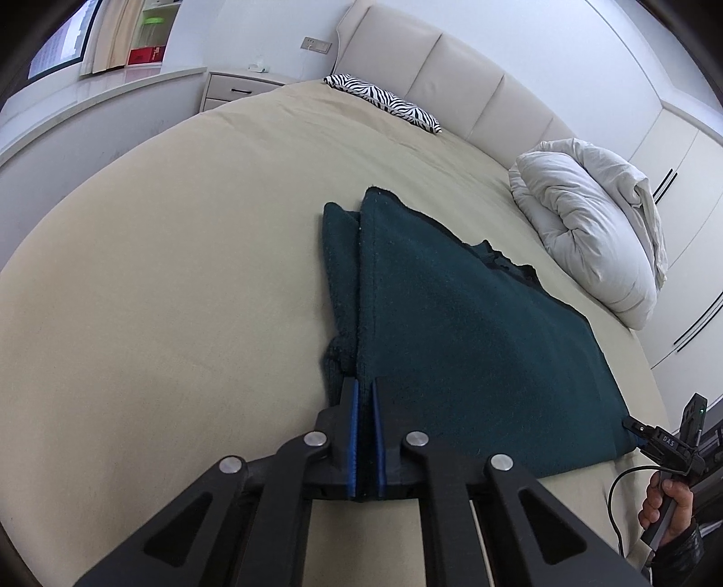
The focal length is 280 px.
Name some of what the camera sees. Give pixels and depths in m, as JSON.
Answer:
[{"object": "dark green garment", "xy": [461, 334], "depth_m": 0.184}, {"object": "cream headboard", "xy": [452, 86], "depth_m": 1.111}, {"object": "beige bed", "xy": [181, 271], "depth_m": 0.137}, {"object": "zebra-pattern pillow", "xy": [384, 102], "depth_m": 1.012}, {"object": "white duvet", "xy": [592, 239], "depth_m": 0.478}]

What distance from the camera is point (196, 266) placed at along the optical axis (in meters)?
0.144

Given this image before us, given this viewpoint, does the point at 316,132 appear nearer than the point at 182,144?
No

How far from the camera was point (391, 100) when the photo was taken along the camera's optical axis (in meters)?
1.015

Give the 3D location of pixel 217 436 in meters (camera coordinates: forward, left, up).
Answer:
(0.098, 0.061, -0.053)

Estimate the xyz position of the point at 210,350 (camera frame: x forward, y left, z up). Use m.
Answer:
(0.120, 0.073, -0.018)

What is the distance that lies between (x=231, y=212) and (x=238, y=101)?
43.9 cm

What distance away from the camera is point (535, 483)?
5.3 cm

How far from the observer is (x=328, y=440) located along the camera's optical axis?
0.077 meters

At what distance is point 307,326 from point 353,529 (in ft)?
0.362

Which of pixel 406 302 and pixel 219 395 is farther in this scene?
pixel 406 302

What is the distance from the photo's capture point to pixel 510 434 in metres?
0.152

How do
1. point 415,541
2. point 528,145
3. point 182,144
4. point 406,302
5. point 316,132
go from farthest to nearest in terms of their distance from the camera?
point 528,145, point 316,132, point 182,144, point 406,302, point 415,541

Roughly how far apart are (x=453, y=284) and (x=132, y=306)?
0.736 feet

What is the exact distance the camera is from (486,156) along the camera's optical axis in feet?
4.426

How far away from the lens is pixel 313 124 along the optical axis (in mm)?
418

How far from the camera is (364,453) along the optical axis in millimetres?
105
